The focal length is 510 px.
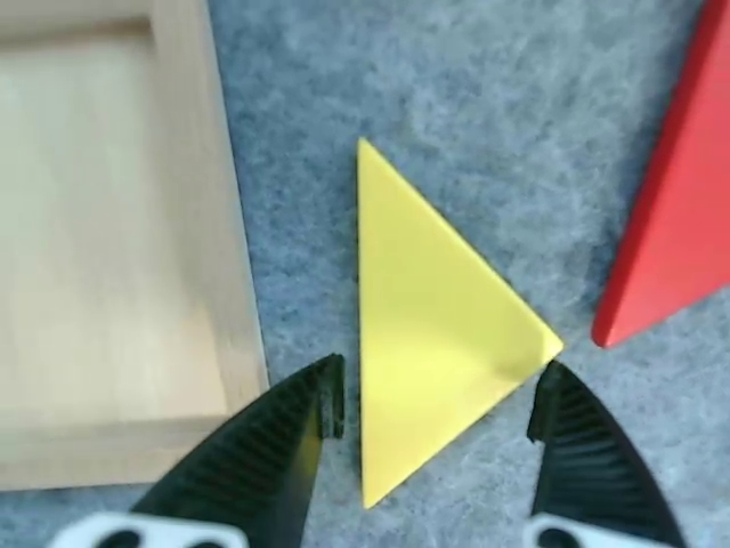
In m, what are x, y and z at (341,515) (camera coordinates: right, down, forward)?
(-0.011, 0.070, 0.151)

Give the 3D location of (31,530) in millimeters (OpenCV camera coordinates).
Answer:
(-106, 78, 155)

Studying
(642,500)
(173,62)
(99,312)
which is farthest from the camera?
(99,312)

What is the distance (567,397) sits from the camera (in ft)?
0.347

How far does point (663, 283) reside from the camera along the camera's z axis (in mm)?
119

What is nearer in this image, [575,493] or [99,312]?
[575,493]

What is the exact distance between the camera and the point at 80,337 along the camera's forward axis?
137 mm

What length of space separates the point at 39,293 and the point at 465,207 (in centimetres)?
11.2

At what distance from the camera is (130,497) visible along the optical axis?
15.1 centimetres

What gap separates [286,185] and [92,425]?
0.285ft

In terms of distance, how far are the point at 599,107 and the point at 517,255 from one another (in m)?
0.038

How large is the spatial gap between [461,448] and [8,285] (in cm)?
12.8

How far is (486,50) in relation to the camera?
0.382 ft

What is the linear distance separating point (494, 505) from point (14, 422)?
0.138m

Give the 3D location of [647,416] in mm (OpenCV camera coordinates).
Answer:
(73, 38, 139)

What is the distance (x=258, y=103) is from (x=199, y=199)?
0.026 metres

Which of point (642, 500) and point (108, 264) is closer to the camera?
point (642, 500)

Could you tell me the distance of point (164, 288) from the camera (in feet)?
0.435

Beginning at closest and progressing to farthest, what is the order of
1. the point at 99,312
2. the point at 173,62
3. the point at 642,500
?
the point at 642,500 → the point at 173,62 → the point at 99,312

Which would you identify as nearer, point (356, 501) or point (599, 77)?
point (599, 77)

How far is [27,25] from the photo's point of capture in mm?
111

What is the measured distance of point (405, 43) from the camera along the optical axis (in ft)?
0.383

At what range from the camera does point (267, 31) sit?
0.117 metres
